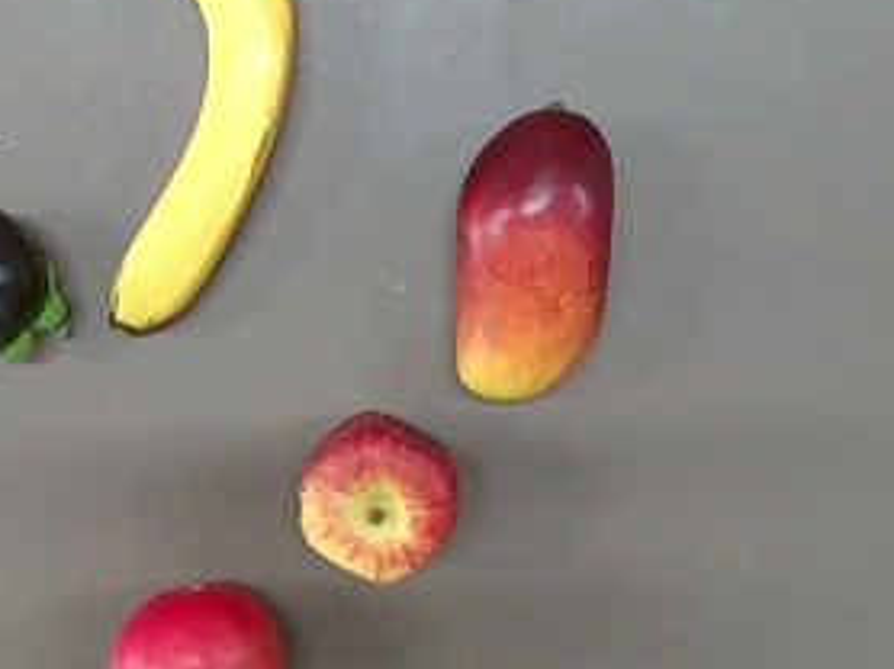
the mango-like fruit width, estimated - 6.0 cm
real length of the mango-like fruit - 11.5 cm
the apple at pixel (377, 477) physical width - 6.7 cm
